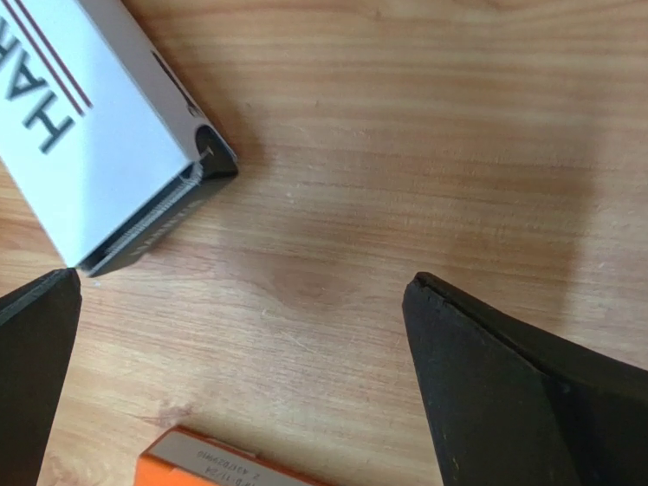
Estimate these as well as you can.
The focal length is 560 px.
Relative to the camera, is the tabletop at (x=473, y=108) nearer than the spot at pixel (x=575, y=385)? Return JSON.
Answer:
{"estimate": false}
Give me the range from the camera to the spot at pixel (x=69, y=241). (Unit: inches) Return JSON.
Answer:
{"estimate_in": 6.7}
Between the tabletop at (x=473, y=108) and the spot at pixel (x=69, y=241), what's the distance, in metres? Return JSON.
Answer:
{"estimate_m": 0.130}
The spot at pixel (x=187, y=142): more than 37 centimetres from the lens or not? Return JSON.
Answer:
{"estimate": false}
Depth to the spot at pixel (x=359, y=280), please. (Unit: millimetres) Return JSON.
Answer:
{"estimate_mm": 185}
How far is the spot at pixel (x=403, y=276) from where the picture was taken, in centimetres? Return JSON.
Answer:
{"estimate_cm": 18.2}
